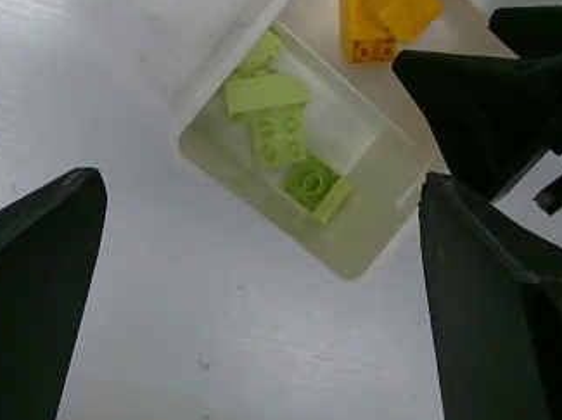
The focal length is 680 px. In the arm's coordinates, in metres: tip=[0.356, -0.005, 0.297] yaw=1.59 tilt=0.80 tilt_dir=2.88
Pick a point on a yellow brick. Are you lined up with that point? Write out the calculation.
Yellow brick: pixel (403, 4)
Where the gripper would land, going straight down: (147, 84)
Error right in the image ≈ 0.145 m
Error up in the image ≈ 0.048 m
Image right, in the arm's axes = (cos(yaw), sin(yaw)) = (cos(1.59), sin(1.59)) = (-0.019, 1.000)
Image up, in the arm's axes = (-sin(yaw), cos(yaw)) = (-1.000, -0.019)
Move = error right × image right + error up × image up = 0.145 × (-0.019, 1.000) + 0.048 × (-1.000, -0.019) = (-0.051, 0.144) m
Target = tip + move = (0.356, -0.005) + (-0.051, 0.144) = (0.305, 0.139) m
Distance to move = √((-0.051)² + 0.144²) = 0.153 m
Lined up (within 0.02 m)? 0.153 ≥ 0.02, so no
